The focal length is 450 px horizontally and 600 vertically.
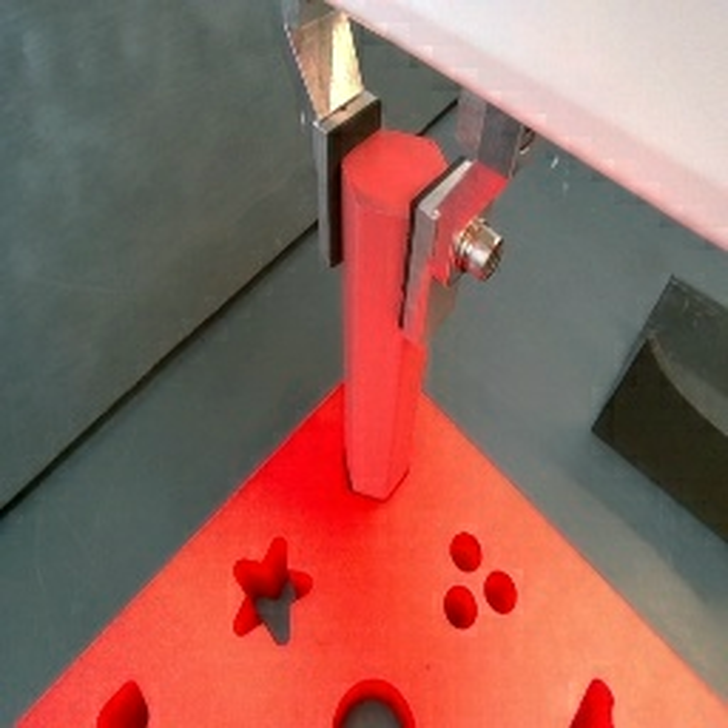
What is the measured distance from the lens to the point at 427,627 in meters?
0.200

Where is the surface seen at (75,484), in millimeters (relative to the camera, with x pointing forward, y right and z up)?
(286, -182, -57)

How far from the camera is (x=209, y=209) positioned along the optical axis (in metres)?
0.337

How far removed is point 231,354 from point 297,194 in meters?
0.122

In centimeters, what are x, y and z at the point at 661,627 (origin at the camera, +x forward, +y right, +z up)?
(24.5, 17.0, -10.8)

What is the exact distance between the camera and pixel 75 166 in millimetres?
288

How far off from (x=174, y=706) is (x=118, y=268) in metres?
0.215

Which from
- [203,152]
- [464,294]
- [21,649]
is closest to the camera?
[21,649]

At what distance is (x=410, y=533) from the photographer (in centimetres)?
22.0

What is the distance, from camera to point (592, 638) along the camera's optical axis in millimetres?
197

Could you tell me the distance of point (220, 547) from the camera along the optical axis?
21.7 cm

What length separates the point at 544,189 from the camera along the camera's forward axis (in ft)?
1.377

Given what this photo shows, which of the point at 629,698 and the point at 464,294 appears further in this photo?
the point at 464,294

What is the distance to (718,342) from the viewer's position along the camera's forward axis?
1.004ft

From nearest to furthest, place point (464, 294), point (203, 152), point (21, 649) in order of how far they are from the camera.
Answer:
point (21, 649), point (203, 152), point (464, 294)

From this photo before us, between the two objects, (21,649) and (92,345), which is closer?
(21,649)

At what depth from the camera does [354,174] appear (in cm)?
12.1

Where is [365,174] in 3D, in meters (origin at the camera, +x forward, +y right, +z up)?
(0.121, 0.003, 0.039)

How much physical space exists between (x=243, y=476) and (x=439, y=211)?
0.219 m

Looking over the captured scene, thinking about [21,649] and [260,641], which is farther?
[21,649]

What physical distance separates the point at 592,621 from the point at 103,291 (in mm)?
321

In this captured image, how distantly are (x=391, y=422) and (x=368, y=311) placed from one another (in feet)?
0.143

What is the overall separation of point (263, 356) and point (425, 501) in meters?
0.158
